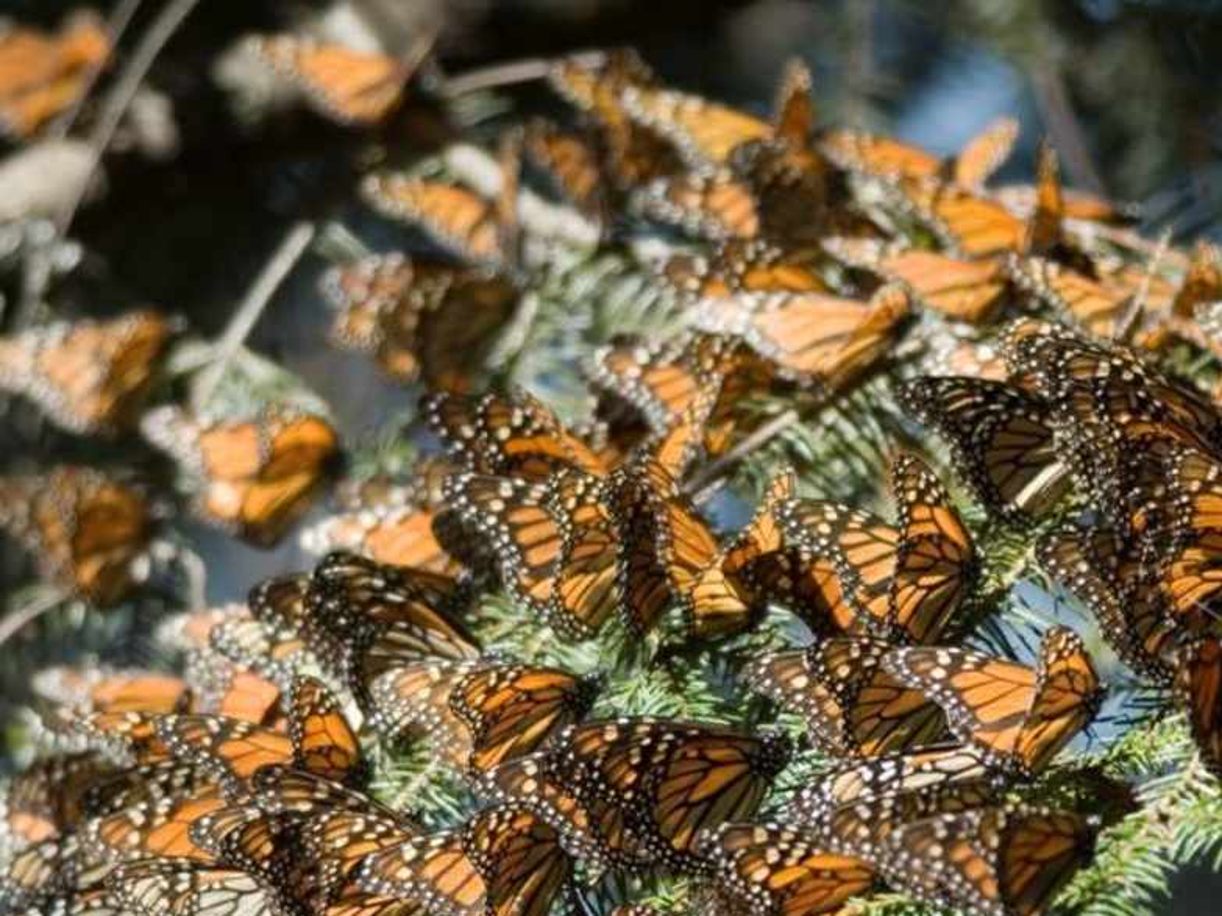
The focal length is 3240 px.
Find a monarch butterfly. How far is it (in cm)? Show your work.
Pixel: (667, 777)
Edge pixels: (548, 763), (767, 787)
Size in the image = √((767 − 548)² + (787 − 763)²) = 220 px
True size ≈ 4.7 cm
Distance from the camera = focal length × true size ÷ size in the image = 3240 × 4.7 ÷ 220 = 69.2 cm
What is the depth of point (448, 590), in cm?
81.3
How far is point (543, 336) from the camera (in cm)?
99.5
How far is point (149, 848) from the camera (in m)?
0.762
